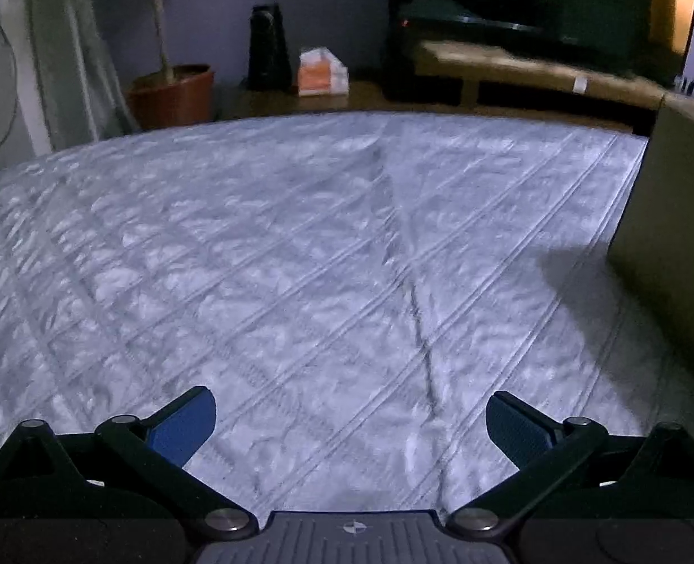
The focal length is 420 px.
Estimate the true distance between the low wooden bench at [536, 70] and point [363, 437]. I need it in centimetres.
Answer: Close to 103.6 centimeters.
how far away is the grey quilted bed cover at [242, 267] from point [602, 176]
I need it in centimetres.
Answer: Straight line: 43.7 centimeters.
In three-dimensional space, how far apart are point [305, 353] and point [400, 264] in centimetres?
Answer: Approximately 10.6 centimeters.
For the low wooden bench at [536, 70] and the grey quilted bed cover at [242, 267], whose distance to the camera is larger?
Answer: I'd go with the low wooden bench.
